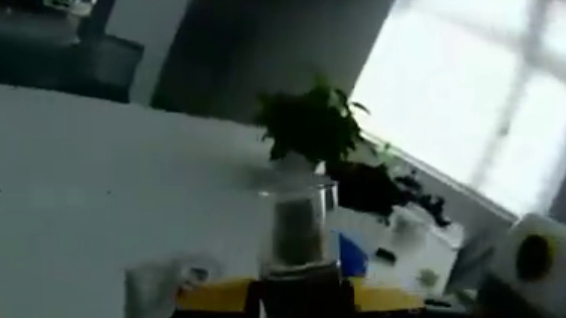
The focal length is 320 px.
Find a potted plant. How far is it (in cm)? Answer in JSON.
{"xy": [310, 125], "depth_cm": 97.7}
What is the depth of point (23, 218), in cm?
35.6
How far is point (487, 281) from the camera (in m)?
0.159
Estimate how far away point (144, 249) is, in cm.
46.1
